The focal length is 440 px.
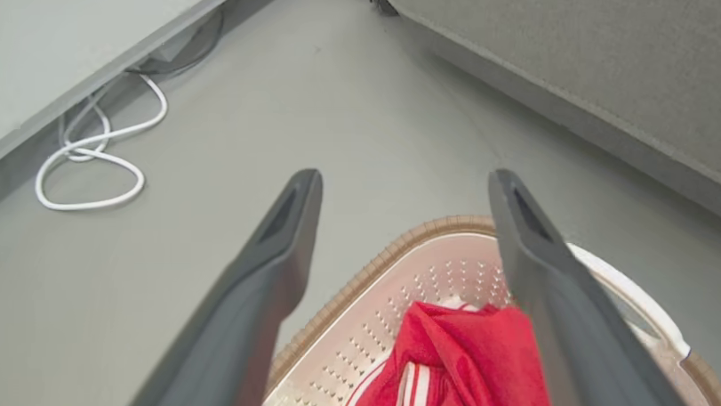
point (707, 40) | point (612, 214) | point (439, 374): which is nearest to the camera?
point (707, 40)

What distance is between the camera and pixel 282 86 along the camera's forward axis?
0.60 m

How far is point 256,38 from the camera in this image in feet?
2.14

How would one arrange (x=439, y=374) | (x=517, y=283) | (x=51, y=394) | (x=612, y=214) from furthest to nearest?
(x=51, y=394) > (x=612, y=214) > (x=439, y=374) > (x=517, y=283)

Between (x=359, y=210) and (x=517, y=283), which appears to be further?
(x=359, y=210)

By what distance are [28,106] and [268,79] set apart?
0.27 meters

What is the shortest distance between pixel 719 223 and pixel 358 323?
1.198 ft

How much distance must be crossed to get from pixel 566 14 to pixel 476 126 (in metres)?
0.22

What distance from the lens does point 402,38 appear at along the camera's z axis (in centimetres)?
59.3

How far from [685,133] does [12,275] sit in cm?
68.8

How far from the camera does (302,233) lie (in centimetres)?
9.3

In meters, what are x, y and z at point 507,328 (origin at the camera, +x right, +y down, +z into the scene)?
(0.091, 0.078, 0.268)

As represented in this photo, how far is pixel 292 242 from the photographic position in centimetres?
8.8

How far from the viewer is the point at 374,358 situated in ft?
1.15

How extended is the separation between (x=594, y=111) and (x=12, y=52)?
1.957ft

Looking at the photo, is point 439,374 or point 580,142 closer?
point 439,374

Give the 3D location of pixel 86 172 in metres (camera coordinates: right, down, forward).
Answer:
(-0.343, -0.041, 0.590)

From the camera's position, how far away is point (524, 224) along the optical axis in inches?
3.21

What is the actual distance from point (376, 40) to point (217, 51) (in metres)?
0.24

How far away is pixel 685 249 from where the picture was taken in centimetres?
38.5

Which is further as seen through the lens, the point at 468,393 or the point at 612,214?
the point at 612,214

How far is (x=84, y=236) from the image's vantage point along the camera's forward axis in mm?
546

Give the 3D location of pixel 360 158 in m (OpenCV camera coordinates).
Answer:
(0.002, -0.053, 0.520)
